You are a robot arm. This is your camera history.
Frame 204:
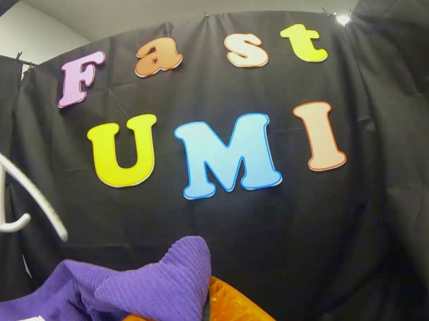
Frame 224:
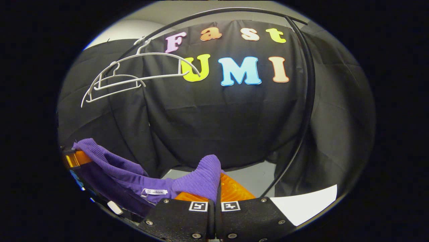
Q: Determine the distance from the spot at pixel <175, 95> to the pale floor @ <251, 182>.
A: Between the spot at pixel <175, 95> and the pale floor @ <251, 182>, the distance is 107.6 cm.
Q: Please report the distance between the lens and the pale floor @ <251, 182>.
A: The picture puts the pale floor @ <251, 182> at a depth of 75.4 cm.
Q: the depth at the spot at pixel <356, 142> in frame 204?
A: The distance between the lens and the spot at pixel <356, 142> in frame 204 is 70.0 cm.
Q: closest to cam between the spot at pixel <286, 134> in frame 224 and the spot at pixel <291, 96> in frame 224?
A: Between the spot at pixel <286, 134> in frame 224 and the spot at pixel <291, 96> in frame 224, the one closer to the camera is the spot at pixel <291, 96> in frame 224.
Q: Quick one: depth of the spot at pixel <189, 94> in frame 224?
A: In camera coordinates, the spot at pixel <189, 94> in frame 224 has a depth of 87.2 cm.
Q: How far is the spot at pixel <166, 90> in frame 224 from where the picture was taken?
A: The distance between the lens and the spot at pixel <166, 90> in frame 224 is 88.7 cm.
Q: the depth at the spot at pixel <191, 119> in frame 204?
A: The depth of the spot at pixel <191, 119> in frame 204 is 75.1 cm.
